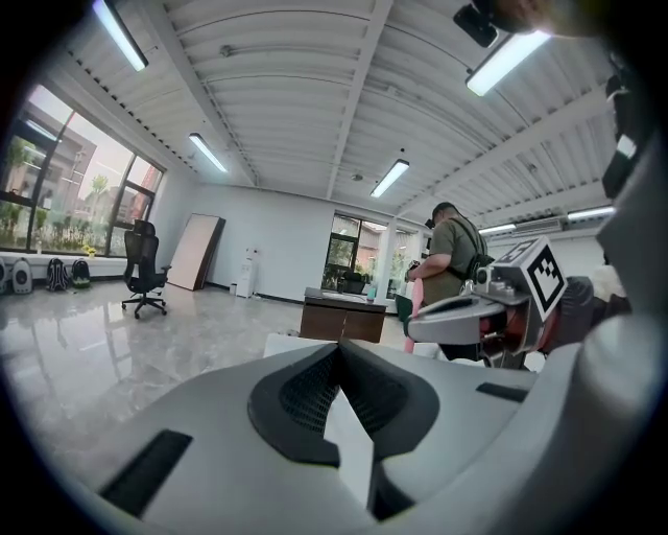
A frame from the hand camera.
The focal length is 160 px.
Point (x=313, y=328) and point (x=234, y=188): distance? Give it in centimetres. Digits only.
387.0
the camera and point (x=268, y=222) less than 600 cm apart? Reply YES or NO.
YES
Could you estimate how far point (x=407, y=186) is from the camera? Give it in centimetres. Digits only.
258.4
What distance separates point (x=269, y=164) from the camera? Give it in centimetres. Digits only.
255.1
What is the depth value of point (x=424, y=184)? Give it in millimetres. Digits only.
2382
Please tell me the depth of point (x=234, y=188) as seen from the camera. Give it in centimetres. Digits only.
322.7
